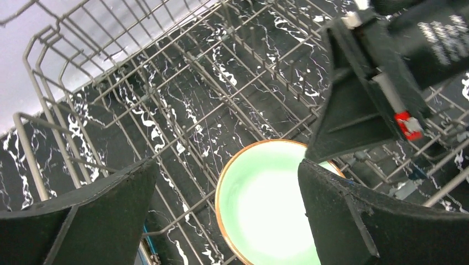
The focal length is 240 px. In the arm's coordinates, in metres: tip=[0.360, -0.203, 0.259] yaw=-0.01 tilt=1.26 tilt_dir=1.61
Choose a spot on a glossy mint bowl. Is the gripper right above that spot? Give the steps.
Glossy mint bowl: at (259, 206)
Spot straight below the gripper: (244, 187)
Error right in the image ≈ 0.013 m
Error up in the image ≈ -0.018 m
Image right, in the arm's axes = (cos(yaw), sin(yaw)) = (cos(-0.01), sin(-0.01)) = (1.000, -0.010)
Image up, in the arm's axes = (-sin(yaw), cos(yaw)) = (0.010, 1.000)
Move = error right · image right + error up · image up = 0.013 · (1.000, -0.010) + (-0.018) · (0.010, 1.000) = (0.013, -0.018) m
Goal = tip + move = (0.360, -0.203) + (0.013, -0.018) = (0.373, -0.221) m
Distance to move = √(0.013² + (-0.018)²) = 0.022 m
Lined up (within 0.02 m)? 0.022 ≥ 0.02, so no
